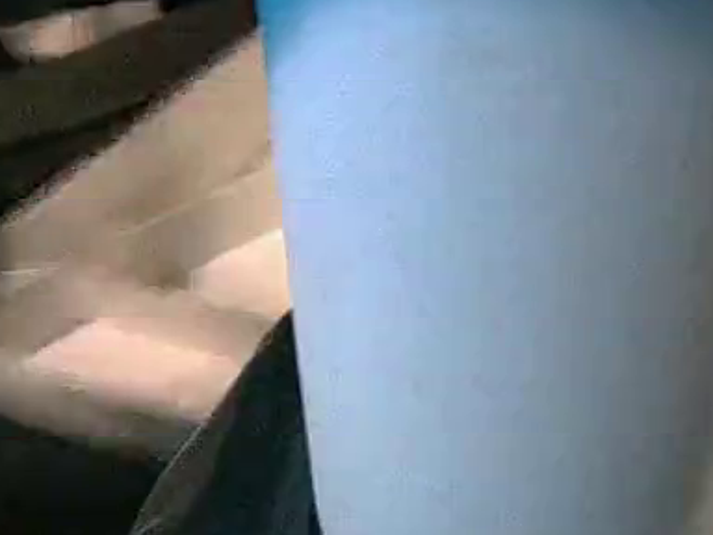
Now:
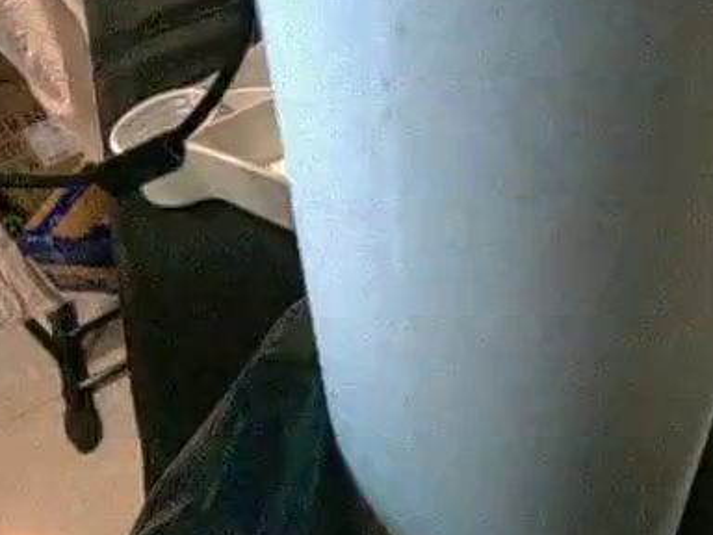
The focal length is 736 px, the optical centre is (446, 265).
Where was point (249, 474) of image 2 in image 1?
on the gripper
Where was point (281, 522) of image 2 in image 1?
on the gripper
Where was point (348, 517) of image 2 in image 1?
on the gripper
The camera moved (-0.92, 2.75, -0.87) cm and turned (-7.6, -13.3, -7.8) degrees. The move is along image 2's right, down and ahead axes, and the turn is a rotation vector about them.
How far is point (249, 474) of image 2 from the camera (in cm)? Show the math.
Same point in image 1: it moves with the camera, so can't triangulate
Depth ≈ 6.3 cm
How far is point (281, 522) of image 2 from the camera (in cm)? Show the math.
Same point in image 1: it moves with the camera, so can't triangulate
Depth ≈ 6.0 cm
